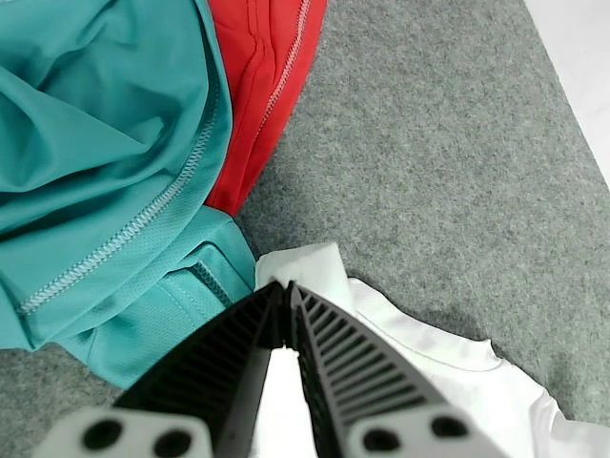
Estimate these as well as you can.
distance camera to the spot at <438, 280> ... 26.7 cm.
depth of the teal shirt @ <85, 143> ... 15.6 cm.
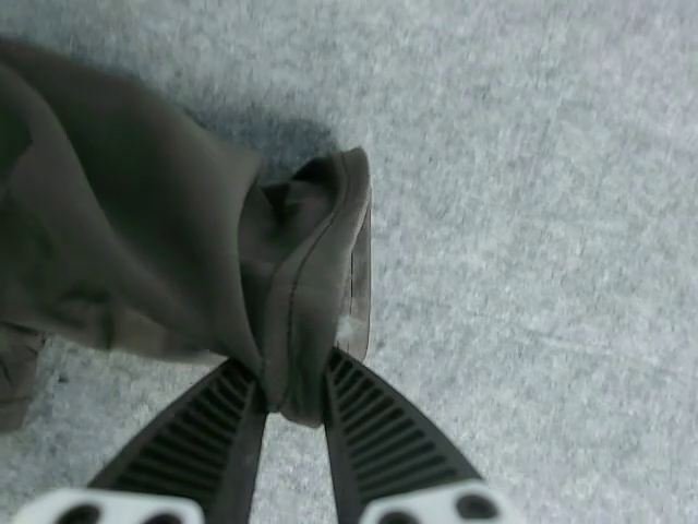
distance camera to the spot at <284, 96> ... 29.3 cm.
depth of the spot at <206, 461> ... 8.9 cm.
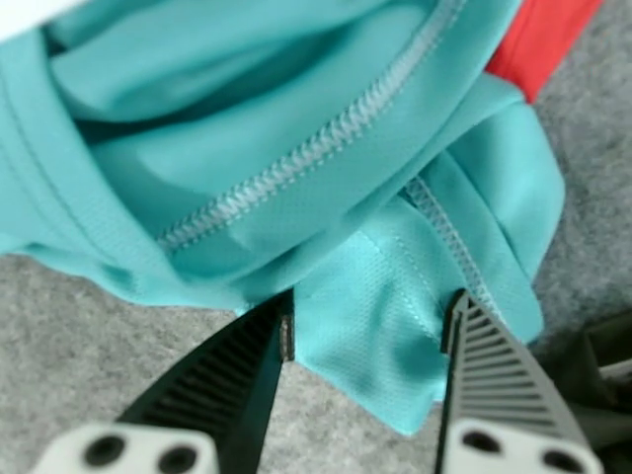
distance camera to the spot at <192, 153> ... 8.7 cm.
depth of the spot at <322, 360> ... 12.4 cm.
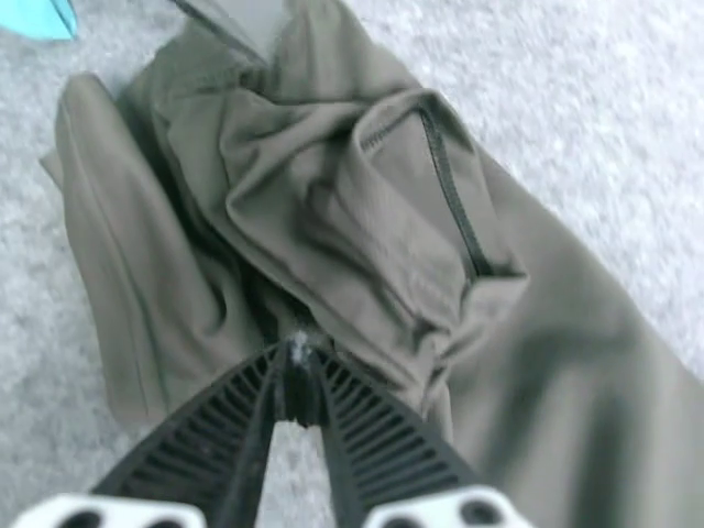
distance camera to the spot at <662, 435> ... 16.9 cm.
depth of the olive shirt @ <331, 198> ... 15.4 cm.
